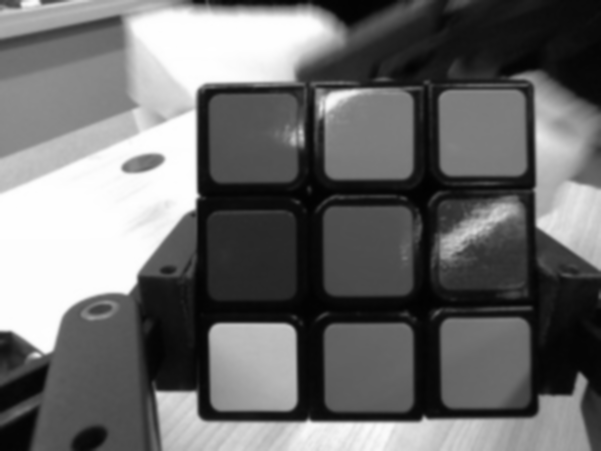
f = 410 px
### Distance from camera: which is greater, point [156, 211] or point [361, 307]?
Point [156, 211] is the farther one.

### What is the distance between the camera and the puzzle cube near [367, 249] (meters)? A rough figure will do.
About 0.07 m from the camera.

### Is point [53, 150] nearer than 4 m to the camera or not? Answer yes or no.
yes

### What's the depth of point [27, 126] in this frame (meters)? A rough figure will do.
That's 1.40 m.

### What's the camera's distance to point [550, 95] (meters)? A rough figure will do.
Approximately 0.13 m.

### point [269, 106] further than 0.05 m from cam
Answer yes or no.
yes

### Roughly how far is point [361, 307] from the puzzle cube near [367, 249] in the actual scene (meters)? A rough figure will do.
That's roughly 0.01 m.

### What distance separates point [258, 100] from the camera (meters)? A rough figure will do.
Depth: 0.07 m.

